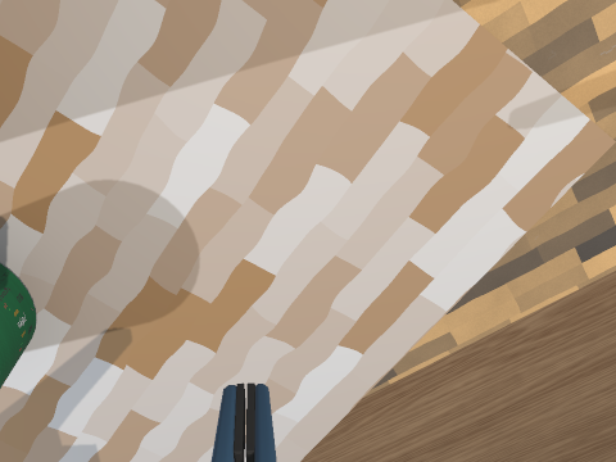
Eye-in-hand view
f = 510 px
Is the surface at [175, 94] farther from the camera than the surface at [325, 235]? (Y/N) Answer: N.
Is the surface at [134, 386] farther from the camera than the surface at [86, 185]? (Y/N) Answer: Y.
Is the surface at [494, 261] farther from the camera than the surface at [304, 81]? (Y/N) Answer: Y.
From the camera, how far is the surface at [371, 170]? [cm] Just the number. Answer: 24.8
How distant is the surface at [175, 94] from the surface at [304, 81]? [cm] Just the number. Answer: 5.8
